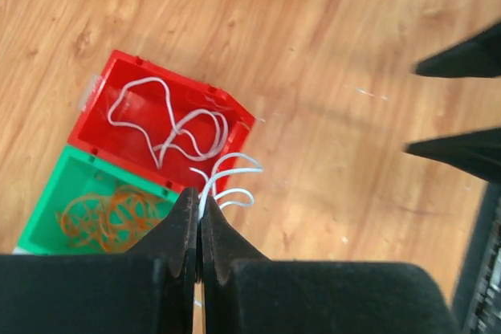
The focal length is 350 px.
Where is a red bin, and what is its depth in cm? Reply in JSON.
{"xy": [113, 142], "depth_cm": 45.2}
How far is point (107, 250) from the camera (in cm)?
41.5
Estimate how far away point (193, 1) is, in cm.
48.0
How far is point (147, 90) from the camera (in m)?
0.435
